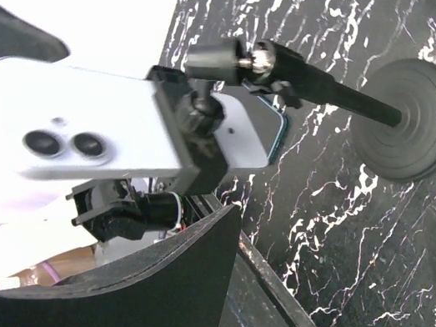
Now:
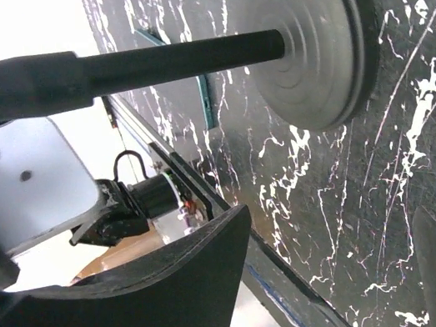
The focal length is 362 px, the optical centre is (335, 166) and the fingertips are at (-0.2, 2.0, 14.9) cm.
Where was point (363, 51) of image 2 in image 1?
out of view
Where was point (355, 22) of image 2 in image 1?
out of view
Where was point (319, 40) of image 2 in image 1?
[431, 124]
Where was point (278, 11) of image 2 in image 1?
[407, 100]
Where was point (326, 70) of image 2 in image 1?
[426, 142]
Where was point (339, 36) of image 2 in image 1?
out of view
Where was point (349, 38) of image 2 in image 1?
out of view
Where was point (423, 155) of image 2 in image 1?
out of view
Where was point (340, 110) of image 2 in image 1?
[423, 170]
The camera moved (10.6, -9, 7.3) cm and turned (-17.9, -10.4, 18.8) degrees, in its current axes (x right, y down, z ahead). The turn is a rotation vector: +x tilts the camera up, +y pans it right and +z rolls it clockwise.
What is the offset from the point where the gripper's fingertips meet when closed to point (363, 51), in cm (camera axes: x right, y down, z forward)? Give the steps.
In image 1: out of view, so can't triangulate
Depth by eye: about 17.6 cm
Right of the camera = (x - centre x) * depth / focal length = (363 - 335) * 17.6 / 362 = 1.4 cm
Down from the camera = (y - centre y) * depth / focal length = (51 - 166) * 17.6 / 362 = -5.6 cm
From the fingertips = (right, down, depth) - fingertips = (1.4, -5.6, 17.6) - (-0.2, 2.0, 14.9) = (1.6, -7.6, 2.7) cm
Would the fingertips close on that exact spot? no
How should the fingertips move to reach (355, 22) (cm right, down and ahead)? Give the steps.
In image 1: out of view, so can't triangulate
Depth by eye: about 16.9 cm
Right of the camera = (x - centre x) * depth / focal length = (355 - 335) * 16.9 / 362 = 0.9 cm
Down from the camera = (y - centre y) * depth / focal length = (22 - 166) * 16.9 / 362 = -6.7 cm
From the fingertips = (right, down, depth) - fingertips = (0.9, -6.7, 16.9) - (-0.2, 2.0, 14.9) = (1.1, -8.7, 2.0) cm
Would the fingertips close on that exact spot? no
